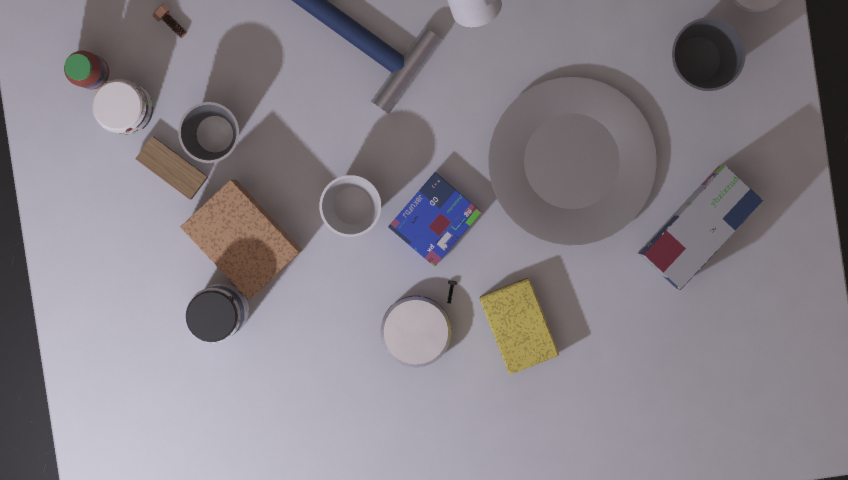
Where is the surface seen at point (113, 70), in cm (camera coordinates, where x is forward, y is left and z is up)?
(279.7, 37.5, 20.5)

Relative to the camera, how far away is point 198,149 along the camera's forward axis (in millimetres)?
2767

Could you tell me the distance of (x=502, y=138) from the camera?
9.137 ft

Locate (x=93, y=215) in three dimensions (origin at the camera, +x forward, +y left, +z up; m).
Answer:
(2.801, 0.399, 0.030)

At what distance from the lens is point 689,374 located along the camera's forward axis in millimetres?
2805

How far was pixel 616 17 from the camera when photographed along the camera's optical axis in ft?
9.17

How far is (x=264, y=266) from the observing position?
271.8 cm

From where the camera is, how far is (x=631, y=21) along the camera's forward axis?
2.79 m

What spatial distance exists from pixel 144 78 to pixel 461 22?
1.458ft

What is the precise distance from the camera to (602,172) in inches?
110.04

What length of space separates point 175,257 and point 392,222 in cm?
26.8

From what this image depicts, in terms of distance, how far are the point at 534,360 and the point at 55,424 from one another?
585mm

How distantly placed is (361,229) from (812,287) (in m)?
0.55

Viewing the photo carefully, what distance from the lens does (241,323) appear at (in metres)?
2.71
